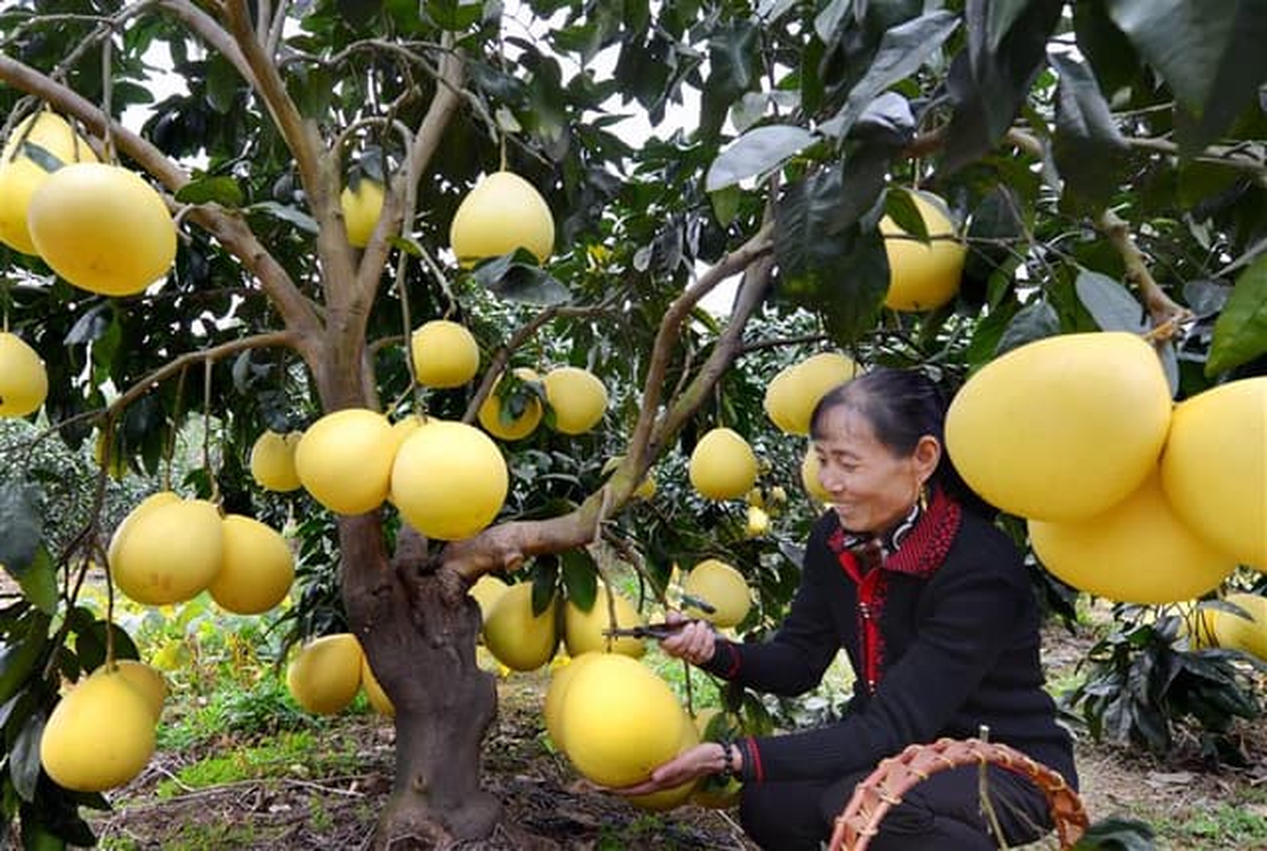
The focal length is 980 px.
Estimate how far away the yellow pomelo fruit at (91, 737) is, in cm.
150.4
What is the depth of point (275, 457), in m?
1.989
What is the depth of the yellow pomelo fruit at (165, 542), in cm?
144.0
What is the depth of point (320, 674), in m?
2.014
